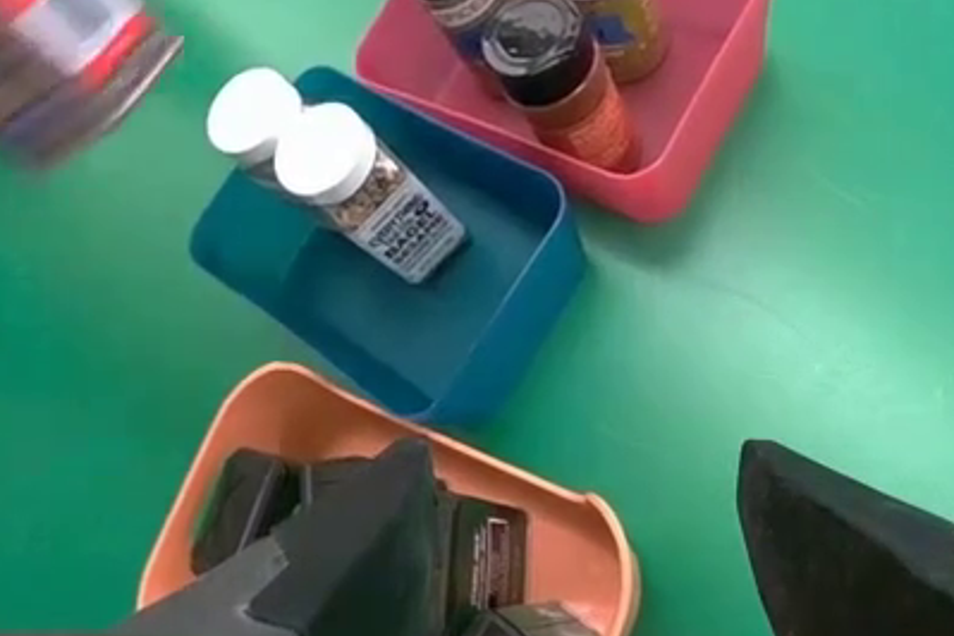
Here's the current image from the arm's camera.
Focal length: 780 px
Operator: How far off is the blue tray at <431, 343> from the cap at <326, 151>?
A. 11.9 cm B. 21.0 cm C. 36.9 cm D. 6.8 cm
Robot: A
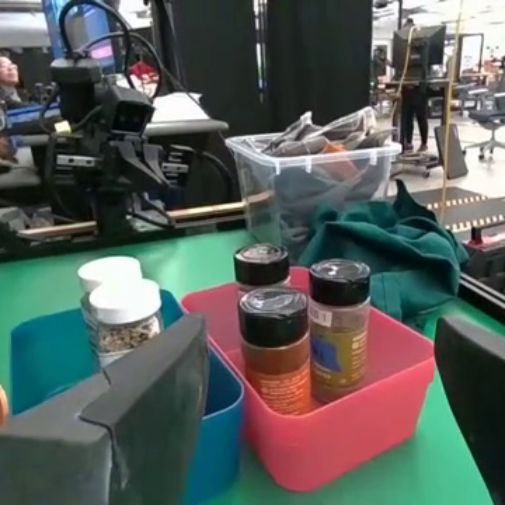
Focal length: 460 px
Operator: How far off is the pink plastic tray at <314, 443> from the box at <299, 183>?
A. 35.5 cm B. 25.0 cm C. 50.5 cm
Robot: A
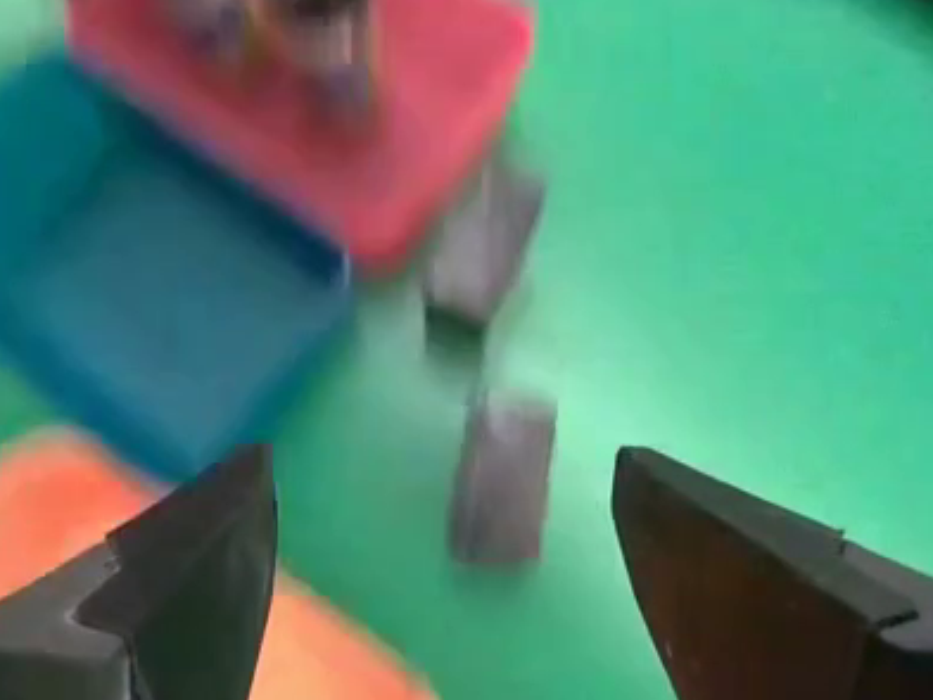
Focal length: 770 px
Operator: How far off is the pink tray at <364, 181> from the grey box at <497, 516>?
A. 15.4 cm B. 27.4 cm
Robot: A
